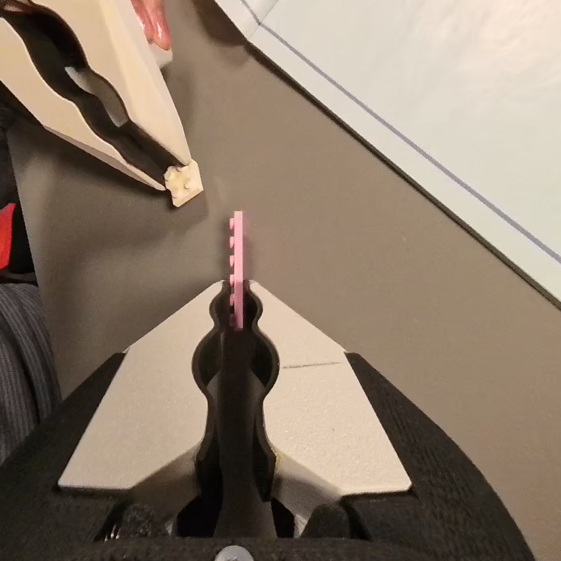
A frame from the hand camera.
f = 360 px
* **lens-to-spot at pixel <305, 407> distance:** 0.08 meters
* **direct distance the spot at pixel <470, 71>–the spot at pixel <132, 359>:** 0.14 meters
* **measured depth of the spot at pixel <132, 359>:** 0.09 meters
* **nearer to lens (the spot at pixel <23, 168> / the spot at pixel <496, 142>):** the spot at pixel <496, 142>
* **deeper of the spot at pixel <486, 419> and the spot at pixel <230, 499>:** the spot at pixel <230, 499>
